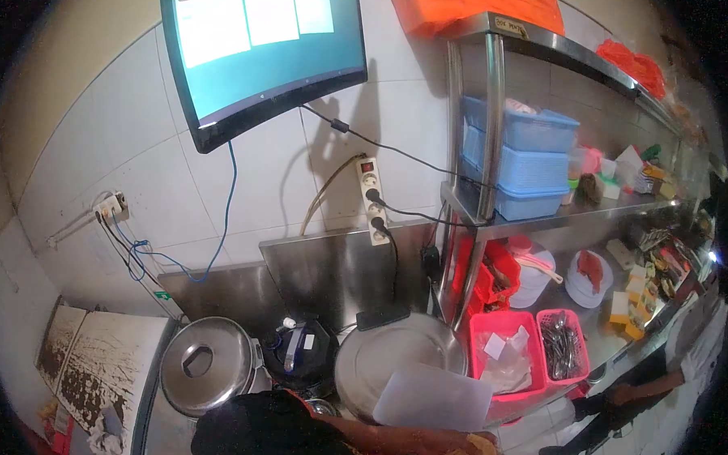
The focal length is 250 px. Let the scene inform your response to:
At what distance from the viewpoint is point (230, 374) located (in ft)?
2.220

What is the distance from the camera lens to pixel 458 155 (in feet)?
2.118

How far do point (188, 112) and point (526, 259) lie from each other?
3.269ft

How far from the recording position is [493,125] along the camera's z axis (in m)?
0.413

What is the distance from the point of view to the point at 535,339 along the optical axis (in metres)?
0.593

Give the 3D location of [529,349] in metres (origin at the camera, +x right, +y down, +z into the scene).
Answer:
(0.561, 0.398, 0.622)

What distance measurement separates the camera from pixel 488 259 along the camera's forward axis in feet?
2.895

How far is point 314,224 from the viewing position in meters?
0.807

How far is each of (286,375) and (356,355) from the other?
319mm

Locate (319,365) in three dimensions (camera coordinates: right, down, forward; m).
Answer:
(-0.155, 0.484, 0.767)

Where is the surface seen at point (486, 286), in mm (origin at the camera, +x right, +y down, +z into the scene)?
(380, 177, 685)

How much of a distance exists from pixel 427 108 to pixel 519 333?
800 millimetres

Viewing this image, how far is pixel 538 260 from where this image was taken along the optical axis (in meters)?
0.736

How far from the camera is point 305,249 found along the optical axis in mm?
1091

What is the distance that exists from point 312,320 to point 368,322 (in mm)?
267

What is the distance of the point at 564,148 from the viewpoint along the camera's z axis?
42.1 centimetres
